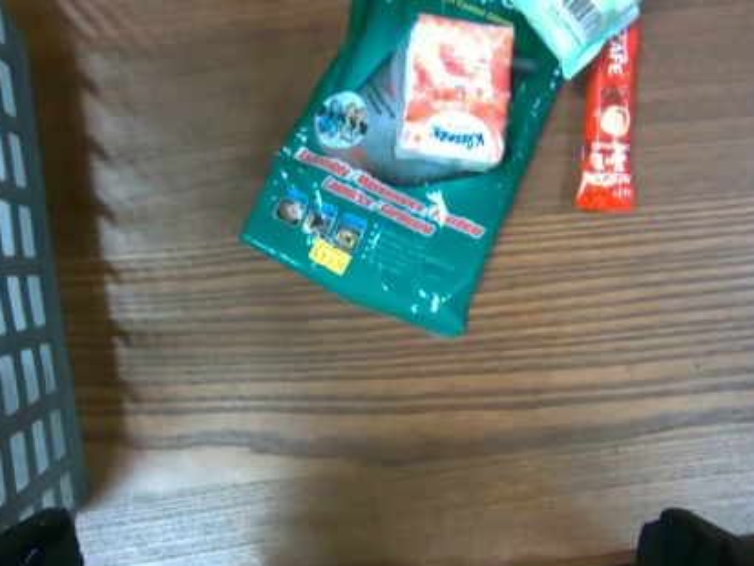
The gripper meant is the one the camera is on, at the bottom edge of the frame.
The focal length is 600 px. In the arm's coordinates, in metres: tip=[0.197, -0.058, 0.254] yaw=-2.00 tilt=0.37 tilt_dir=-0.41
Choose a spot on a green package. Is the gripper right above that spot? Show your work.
Green package: pixel (380, 220)
Where the gripper would land: (369, 348)
Gap right in the image ~ 0.005 m
Gap up in the image ~ 0.075 m
Image right, in the arm's axes = (cos(yaw), sin(yaw)) = (cos(-2.00), sin(-2.00)) = (-0.416, -0.909)
Image up, in the arm's axes = (-sin(yaw), cos(yaw)) = (0.909, -0.416)
Move = gap right * image right + gap up * image up = 0.005 * (-0.416, -0.909) + 0.075 * (0.909, -0.416) = (0.066, -0.036) m
New position = tip + move = (0.197, -0.058) + (0.066, -0.036) = (0.263, -0.094) m
Length of the move = sqrt(0.066**2 + (-0.036)**2) = 0.075 m
Lined up (within 0.02 m)? 0.075 >= 0.02, so no
